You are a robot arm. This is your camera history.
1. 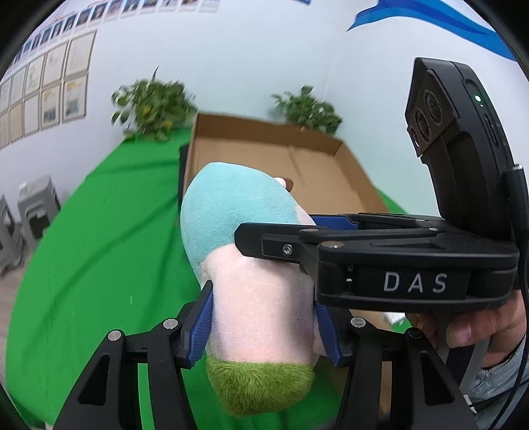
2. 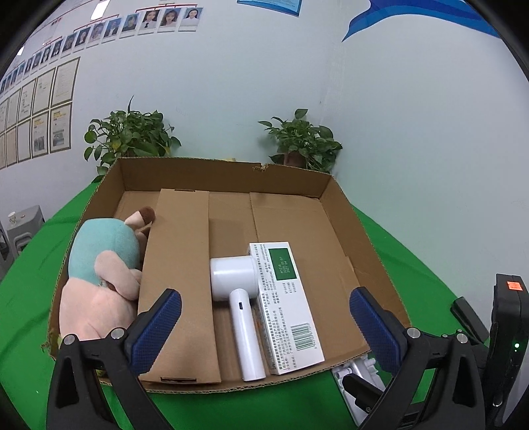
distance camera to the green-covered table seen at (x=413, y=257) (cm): 54.9
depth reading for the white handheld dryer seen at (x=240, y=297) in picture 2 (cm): 23.4
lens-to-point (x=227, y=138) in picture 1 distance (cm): 56.1
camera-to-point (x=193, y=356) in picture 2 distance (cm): 15.5
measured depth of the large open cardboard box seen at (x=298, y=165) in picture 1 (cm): 57.2
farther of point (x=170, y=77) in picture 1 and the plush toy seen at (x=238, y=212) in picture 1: point (x=170, y=77) in picture 1
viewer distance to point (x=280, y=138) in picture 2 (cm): 107.8
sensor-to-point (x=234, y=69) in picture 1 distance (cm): 108.1
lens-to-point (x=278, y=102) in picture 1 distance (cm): 131.5
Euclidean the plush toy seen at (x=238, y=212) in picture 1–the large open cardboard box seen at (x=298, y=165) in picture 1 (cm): 48.0
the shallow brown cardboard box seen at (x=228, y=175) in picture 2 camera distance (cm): 40.4
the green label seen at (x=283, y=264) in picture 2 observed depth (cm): 28.7
